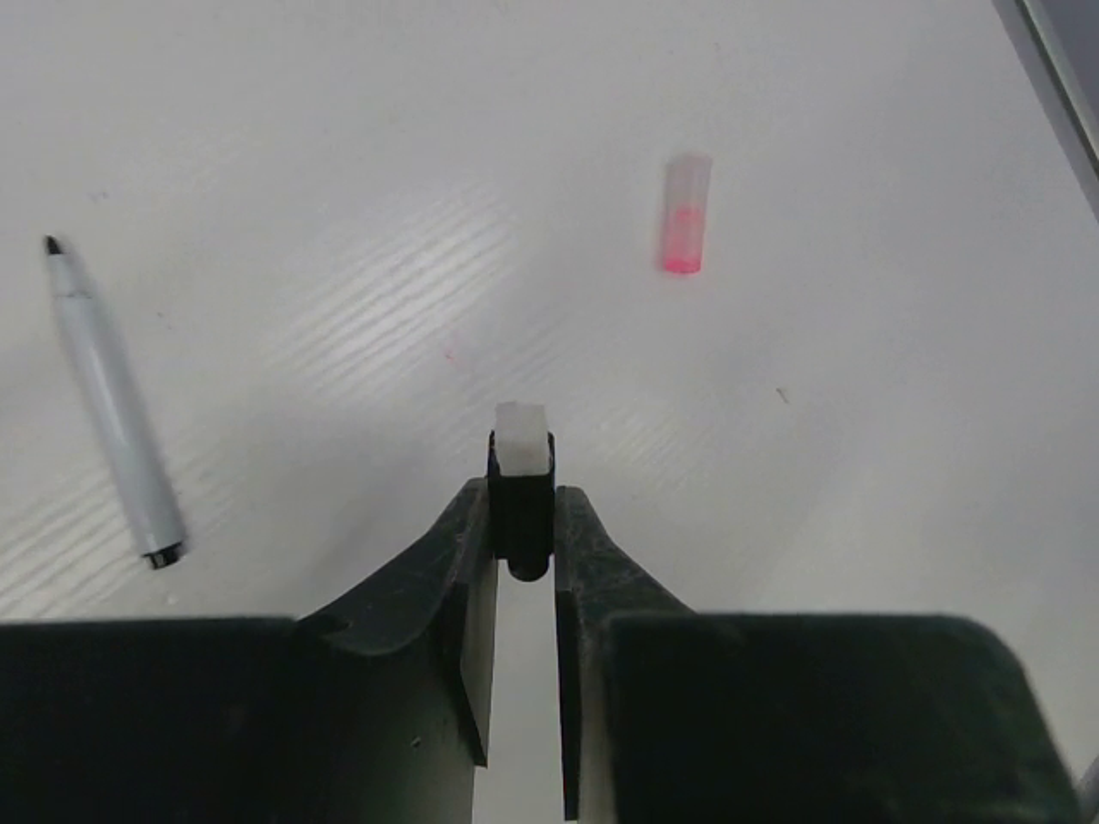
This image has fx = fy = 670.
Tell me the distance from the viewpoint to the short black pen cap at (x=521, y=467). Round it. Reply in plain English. Depth: 5 inches.
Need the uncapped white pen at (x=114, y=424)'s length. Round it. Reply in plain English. It's about 3 inches long.
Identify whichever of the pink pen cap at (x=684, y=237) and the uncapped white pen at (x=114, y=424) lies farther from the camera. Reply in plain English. The pink pen cap is further away.
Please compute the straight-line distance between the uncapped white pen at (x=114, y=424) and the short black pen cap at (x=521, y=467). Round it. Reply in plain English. That's roughly 5 inches.
